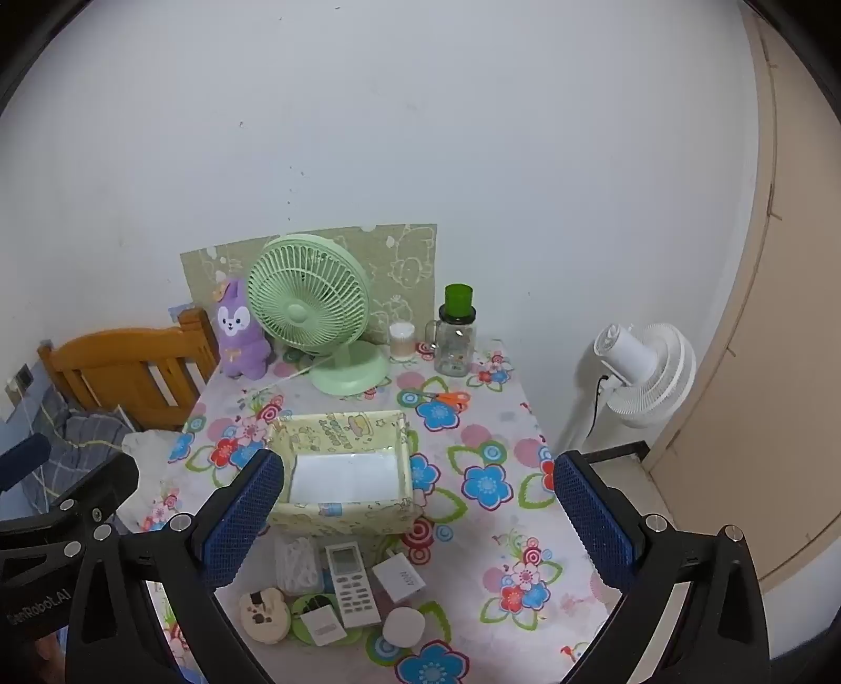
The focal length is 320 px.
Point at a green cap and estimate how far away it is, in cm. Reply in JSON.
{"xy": [457, 295], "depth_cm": 57.6}
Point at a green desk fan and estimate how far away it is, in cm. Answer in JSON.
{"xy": [308, 288], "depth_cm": 44.2}
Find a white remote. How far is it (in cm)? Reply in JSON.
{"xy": [351, 585], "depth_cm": 32.1}
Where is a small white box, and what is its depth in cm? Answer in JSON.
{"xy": [395, 573], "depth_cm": 33.7}
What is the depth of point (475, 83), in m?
0.444
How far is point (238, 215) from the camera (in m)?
0.558
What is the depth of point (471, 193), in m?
0.589
